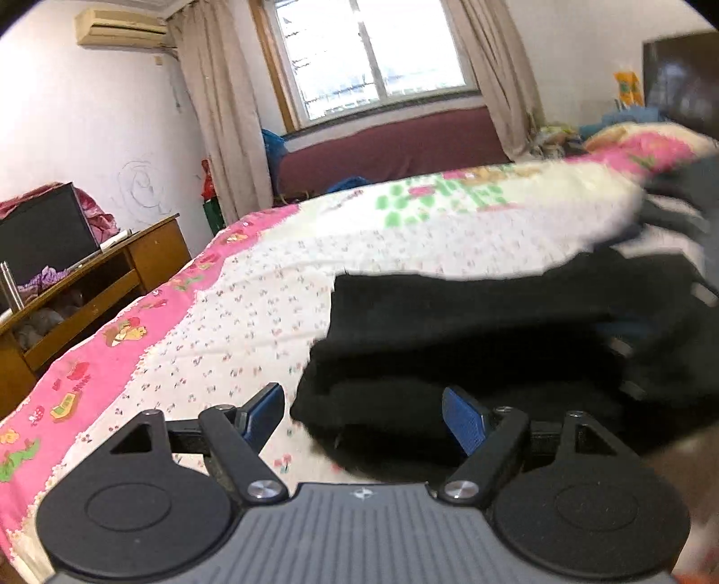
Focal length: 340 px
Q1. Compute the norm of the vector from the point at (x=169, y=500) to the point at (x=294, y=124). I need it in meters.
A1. about 2.7 meters

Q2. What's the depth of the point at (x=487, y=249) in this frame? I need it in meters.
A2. about 0.5 meters

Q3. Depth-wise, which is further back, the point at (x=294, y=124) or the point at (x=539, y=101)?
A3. the point at (x=294, y=124)

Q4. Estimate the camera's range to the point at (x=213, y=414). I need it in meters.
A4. about 0.1 meters

